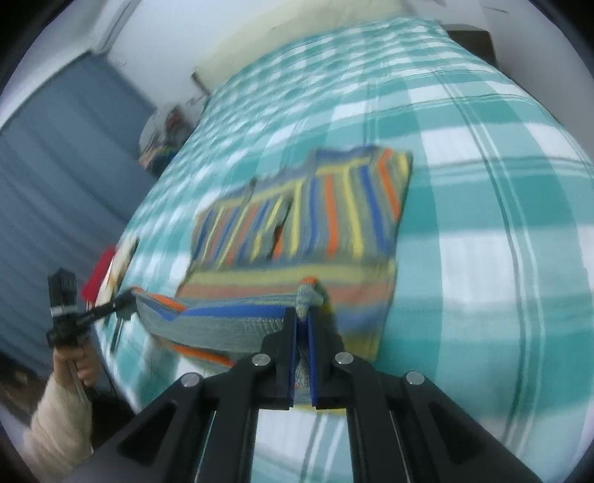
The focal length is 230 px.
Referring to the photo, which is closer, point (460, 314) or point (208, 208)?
point (460, 314)

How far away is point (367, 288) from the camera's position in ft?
0.692

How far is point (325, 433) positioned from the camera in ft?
0.515

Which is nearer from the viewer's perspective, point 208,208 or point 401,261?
point 401,261

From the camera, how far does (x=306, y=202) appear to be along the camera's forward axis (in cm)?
31.7

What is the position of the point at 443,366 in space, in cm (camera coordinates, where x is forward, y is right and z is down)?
(13.9, 11.4, 8.8)

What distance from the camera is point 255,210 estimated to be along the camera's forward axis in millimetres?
381

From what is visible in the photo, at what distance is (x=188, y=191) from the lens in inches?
26.77

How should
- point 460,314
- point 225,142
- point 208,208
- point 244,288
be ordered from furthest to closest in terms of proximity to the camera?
point 225,142, point 208,208, point 244,288, point 460,314

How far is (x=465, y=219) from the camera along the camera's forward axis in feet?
0.611

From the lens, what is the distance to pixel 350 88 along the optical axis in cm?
47.6

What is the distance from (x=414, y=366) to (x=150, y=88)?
2892mm

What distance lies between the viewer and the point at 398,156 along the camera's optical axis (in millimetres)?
263

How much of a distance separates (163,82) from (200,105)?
54.5cm

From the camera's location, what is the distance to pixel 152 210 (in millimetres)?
886

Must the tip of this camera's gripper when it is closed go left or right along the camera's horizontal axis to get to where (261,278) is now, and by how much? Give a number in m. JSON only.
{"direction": "left", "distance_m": 0.051}

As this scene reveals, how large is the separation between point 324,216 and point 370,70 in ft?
1.979

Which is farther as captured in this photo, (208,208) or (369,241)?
(208,208)

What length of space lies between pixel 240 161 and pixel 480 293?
0.571 metres

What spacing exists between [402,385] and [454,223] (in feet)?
0.644

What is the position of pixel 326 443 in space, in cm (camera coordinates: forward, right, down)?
(15.1, 2.4, 16.6)

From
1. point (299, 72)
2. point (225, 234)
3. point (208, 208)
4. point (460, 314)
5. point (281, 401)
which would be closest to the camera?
point (281, 401)

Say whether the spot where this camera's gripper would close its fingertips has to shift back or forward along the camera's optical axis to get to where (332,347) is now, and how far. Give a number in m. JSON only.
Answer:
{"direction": "back", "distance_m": 0.046}

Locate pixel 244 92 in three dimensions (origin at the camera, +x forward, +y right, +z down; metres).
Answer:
(1.164, -0.355, -1.044)

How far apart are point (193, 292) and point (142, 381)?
9.24 inches

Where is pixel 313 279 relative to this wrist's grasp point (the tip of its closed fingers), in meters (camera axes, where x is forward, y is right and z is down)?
(0.120, 0.014, -0.010)

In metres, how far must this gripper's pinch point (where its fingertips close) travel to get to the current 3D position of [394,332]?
0.099
